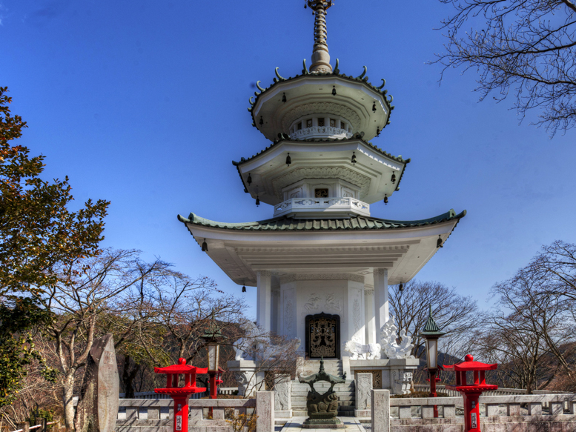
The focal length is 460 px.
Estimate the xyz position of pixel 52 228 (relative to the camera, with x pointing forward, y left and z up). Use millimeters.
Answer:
(9058, 4377, -229)

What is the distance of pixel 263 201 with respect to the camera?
22811 mm

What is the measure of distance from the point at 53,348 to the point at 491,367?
12.9 meters

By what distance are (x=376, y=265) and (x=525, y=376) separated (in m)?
13.2

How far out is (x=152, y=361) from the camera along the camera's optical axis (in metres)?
19.5

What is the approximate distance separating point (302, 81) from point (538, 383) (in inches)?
870

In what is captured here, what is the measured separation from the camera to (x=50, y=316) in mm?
9658

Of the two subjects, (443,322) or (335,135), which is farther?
(443,322)

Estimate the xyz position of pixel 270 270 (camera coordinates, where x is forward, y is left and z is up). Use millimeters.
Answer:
(17682, 608, -2037)

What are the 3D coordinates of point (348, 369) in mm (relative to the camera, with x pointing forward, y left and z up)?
(15816, -2076, -5233)

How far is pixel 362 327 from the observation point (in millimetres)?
17719

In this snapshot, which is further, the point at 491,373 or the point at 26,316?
the point at 491,373

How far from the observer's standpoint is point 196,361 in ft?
76.5

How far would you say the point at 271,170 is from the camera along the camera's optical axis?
2012 cm

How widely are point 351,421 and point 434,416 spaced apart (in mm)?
3475

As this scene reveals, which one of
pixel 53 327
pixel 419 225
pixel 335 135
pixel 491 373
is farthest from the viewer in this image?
pixel 491 373

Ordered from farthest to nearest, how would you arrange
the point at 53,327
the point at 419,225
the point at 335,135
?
the point at 335,135 → the point at 419,225 → the point at 53,327

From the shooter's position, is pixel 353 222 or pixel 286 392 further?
pixel 353 222

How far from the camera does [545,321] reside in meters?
20.7

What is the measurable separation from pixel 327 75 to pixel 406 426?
46.3 ft

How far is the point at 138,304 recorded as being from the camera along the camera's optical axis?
18369 millimetres

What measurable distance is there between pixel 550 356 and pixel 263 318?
16367 millimetres

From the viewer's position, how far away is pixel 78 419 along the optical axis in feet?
25.2
